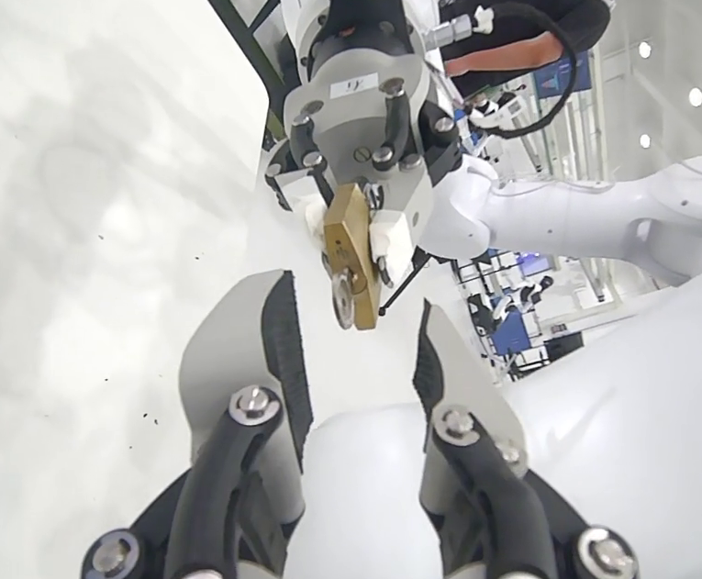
[request] Camera-to-pixel (81,299) range?
[A] 27.9 cm [B] 49.2 cm
[reply] A
[request] The key located at (344,304) from the brass padlock located at (354,255), distance?
[A] 17.7 cm [B] 8.2 cm [C] 3.8 cm [D] 1.8 cm
[reply] D
[request] Does pixel (509,228) or the key located at (344,304) sit farther from the camera?
[A] pixel (509,228) [B] the key located at (344,304)
[reply] A
[request] Pixel (224,533) vs the brass padlock located at (354,255): is the first one farther from the camera?
[A] Yes [B] No
[reply] B
[request] From the camera's viewpoint, is pixel (84,70) closer in than pixel (673,190)?
[A] No [B] Yes
[reply] B
[request] Farther one, pixel (617,255) or pixel (607,299)?
[A] pixel (607,299) [B] pixel (617,255)
[reply] A
